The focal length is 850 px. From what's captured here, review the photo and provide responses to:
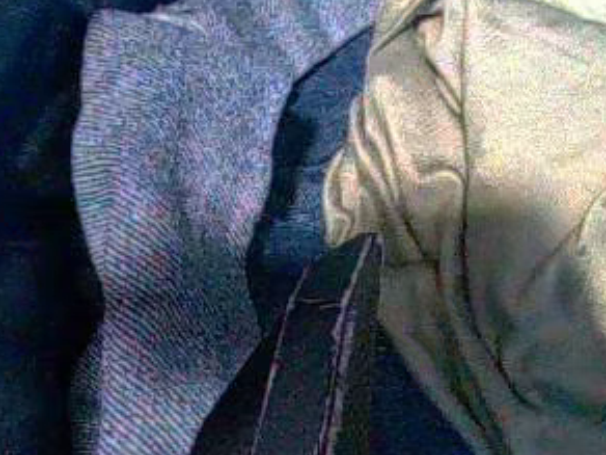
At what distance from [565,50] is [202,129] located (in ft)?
0.31

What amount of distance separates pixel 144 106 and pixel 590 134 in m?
0.11

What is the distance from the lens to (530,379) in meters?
0.18

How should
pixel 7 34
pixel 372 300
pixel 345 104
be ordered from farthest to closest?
pixel 345 104 > pixel 7 34 > pixel 372 300

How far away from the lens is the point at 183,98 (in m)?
0.21

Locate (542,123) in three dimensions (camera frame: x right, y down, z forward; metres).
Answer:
(0.061, -0.026, 0.209)

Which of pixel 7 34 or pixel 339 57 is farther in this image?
pixel 339 57

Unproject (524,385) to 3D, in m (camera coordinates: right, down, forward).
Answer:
(0.048, 0.034, 0.184)

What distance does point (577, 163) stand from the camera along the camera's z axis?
204 millimetres

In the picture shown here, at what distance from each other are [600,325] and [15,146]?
0.449 ft

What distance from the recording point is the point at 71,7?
7.99 inches

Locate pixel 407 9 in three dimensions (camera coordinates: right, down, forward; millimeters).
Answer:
(29, -60, 228)

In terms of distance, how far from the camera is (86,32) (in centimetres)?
21.0

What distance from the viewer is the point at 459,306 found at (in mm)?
209

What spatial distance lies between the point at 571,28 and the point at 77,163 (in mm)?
128

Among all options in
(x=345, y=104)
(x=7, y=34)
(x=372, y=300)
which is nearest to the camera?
(x=372, y=300)

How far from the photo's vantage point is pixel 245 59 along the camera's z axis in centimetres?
22.8

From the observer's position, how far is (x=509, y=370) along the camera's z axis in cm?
19.3

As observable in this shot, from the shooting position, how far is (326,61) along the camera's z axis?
9.79 inches

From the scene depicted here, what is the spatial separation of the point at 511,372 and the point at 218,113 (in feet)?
0.32

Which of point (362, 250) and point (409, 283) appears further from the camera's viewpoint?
point (409, 283)
